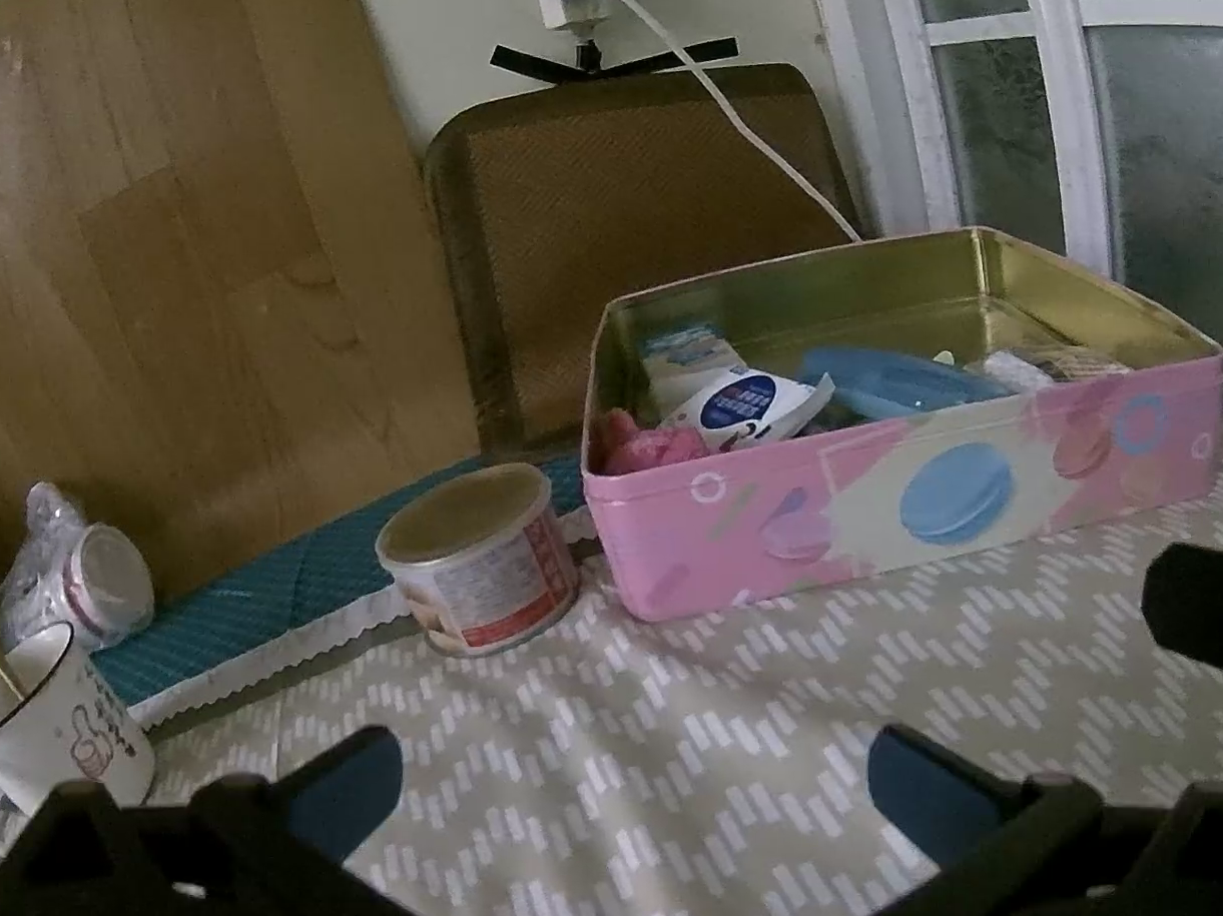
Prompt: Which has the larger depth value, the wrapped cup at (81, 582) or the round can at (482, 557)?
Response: The wrapped cup

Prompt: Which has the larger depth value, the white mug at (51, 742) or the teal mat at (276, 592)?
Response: The teal mat

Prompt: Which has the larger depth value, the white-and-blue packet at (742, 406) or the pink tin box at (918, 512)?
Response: The white-and-blue packet

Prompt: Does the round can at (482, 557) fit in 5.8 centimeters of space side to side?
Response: No

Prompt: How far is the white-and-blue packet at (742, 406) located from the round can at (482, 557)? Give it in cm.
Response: Approximately 16.5 centimeters

